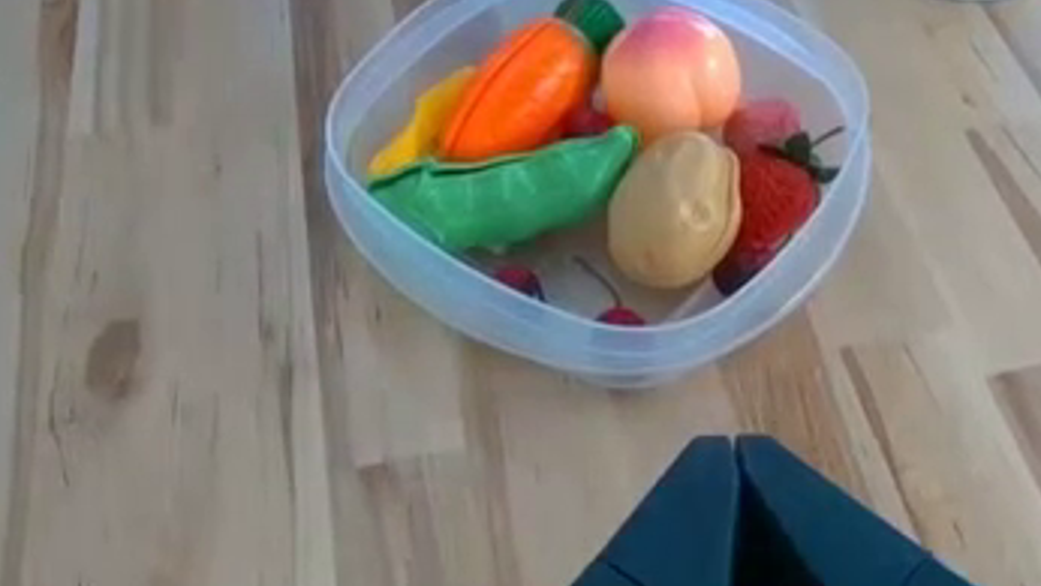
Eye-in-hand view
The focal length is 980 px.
* **width (the carrot near (534, 76)):** 0.037m
* **the strawberry near (783, 172) depth from viewpoint:** 0.354m
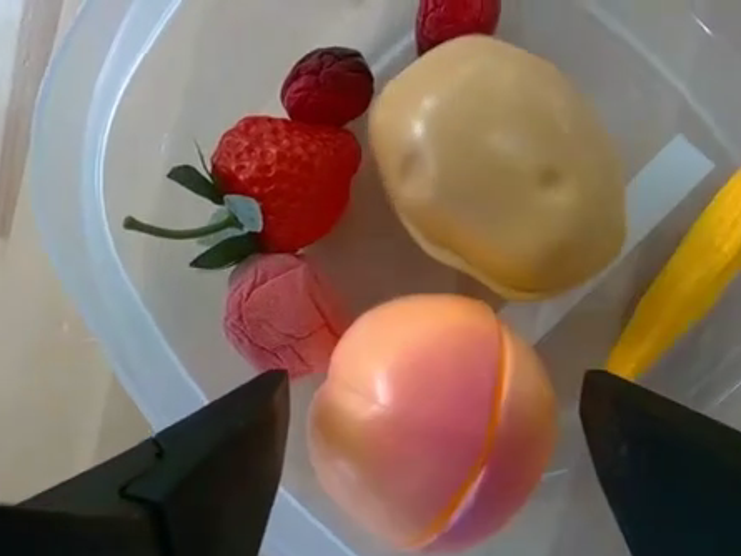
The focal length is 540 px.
* **width (the pink-orange peach near (433, 413)):** 0.045m
* **the pink-orange peach near (433, 413) depth from viewpoint:** 0.093m
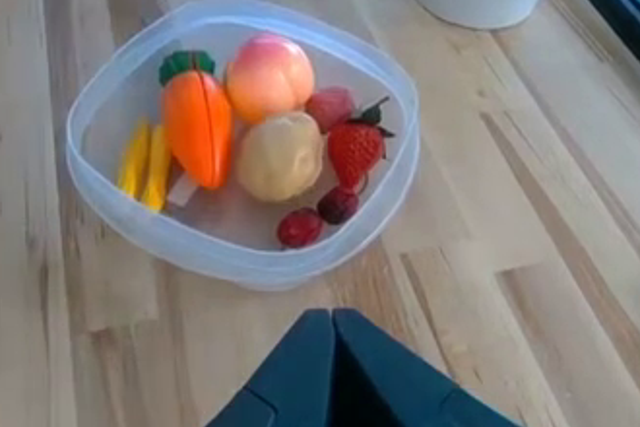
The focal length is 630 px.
* **width (the orange toy carrot near (194, 98)):** 0.037m
* **the tupperware near (212, 233) depth from viewpoint:** 0.352m
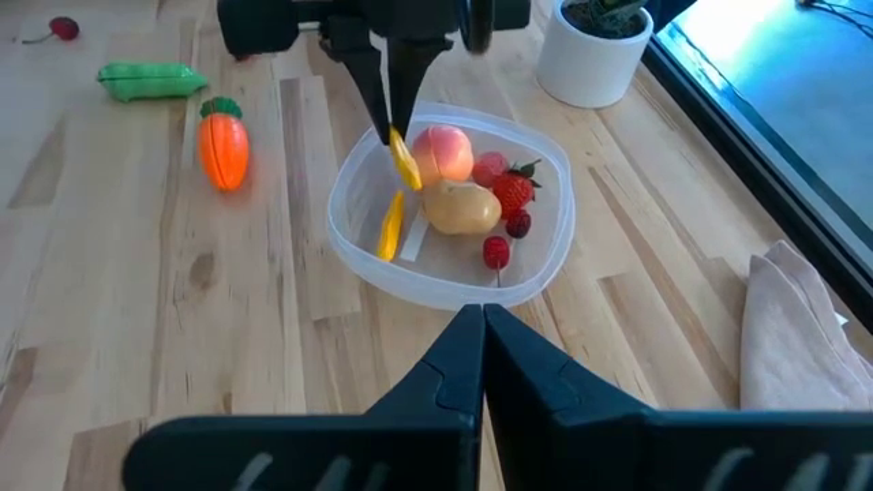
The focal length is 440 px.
* **width (the potato near (461, 206)):** 0.039m
* **the potato near (461, 206) depth from viewpoint:** 0.340m
